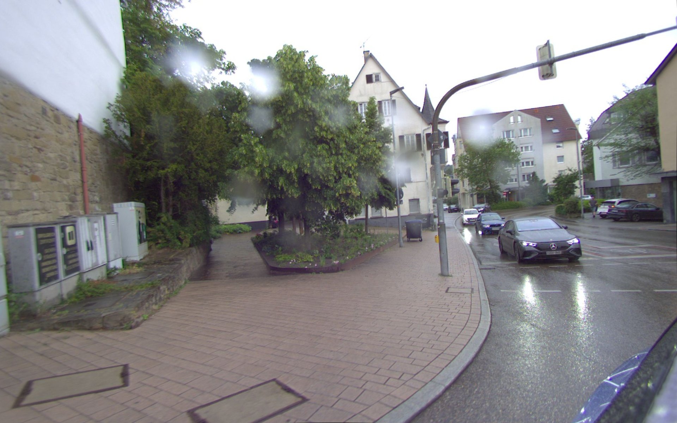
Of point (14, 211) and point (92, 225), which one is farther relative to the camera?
point (92, 225)

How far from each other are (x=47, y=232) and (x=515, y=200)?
65281 millimetres

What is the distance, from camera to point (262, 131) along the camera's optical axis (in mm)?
14210

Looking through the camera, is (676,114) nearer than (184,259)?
No

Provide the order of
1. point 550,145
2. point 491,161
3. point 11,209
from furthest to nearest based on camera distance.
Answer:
point 550,145
point 491,161
point 11,209

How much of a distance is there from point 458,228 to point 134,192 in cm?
2463

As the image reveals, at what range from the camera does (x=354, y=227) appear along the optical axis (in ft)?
66.7

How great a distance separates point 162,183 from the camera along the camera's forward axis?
39.8 ft

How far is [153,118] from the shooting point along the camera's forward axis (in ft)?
33.0

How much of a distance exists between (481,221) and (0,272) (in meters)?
25.9

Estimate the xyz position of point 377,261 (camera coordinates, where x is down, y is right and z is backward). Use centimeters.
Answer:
(196, 161, -1316)

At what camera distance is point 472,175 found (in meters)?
60.2

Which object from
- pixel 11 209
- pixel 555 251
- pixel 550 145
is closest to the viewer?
pixel 11 209

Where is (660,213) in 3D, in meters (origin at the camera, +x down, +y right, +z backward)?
(0.42, 24.39, -26.17)

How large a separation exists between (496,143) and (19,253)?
64435 millimetres

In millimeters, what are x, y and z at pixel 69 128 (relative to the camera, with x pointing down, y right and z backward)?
(-1859, -6478, -8585)

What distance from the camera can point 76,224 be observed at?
6.75 metres

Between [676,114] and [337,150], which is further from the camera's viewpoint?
[676,114]

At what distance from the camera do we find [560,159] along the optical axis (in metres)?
65.3

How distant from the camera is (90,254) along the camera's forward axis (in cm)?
716

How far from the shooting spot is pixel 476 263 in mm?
12484

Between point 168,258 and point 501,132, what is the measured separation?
2666 inches

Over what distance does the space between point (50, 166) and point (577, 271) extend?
13.0 m
